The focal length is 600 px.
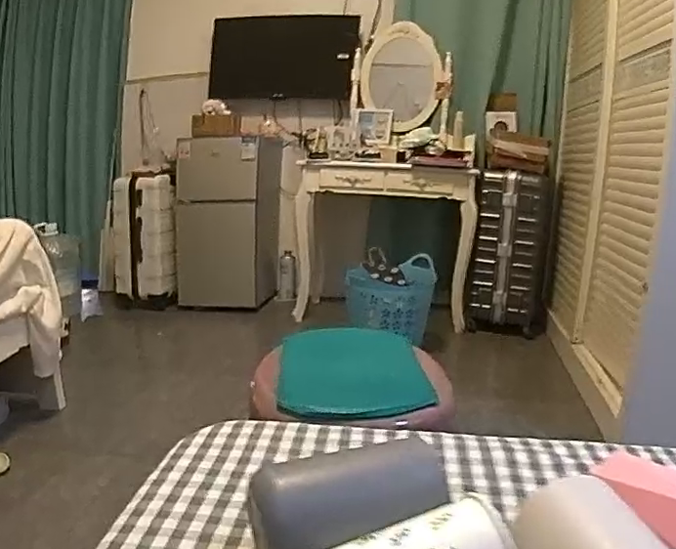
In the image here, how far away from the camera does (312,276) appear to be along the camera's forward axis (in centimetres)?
279.1

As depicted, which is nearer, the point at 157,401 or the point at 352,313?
the point at 157,401

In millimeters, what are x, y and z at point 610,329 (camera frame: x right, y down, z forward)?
(816, 142, 1685)

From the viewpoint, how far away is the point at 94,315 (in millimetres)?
2792

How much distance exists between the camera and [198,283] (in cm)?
278.4

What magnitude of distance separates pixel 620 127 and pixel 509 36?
1.098 m

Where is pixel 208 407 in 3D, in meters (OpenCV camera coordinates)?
(-0.392, 0.383, 1.744)

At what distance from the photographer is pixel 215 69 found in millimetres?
2883

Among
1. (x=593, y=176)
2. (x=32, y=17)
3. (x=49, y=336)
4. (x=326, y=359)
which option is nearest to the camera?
(x=326, y=359)

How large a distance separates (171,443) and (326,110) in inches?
73.58

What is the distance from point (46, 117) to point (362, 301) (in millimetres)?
2373

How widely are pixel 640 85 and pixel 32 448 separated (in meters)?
2.015

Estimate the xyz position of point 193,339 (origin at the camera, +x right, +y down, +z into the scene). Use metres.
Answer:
(-0.590, 0.246, 2.410)

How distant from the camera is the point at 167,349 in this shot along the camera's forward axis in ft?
7.484

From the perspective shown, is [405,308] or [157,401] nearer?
[157,401]

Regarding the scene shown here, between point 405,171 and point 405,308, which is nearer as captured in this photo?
point 405,308

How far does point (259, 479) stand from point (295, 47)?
2792mm

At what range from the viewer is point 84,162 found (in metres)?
3.198

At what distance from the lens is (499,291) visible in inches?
97.21

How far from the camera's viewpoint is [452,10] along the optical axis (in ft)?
8.756

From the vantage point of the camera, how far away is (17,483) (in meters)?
1.283

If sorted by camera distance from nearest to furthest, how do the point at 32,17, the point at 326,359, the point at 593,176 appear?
the point at 326,359, the point at 593,176, the point at 32,17

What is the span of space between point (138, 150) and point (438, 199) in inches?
63.79
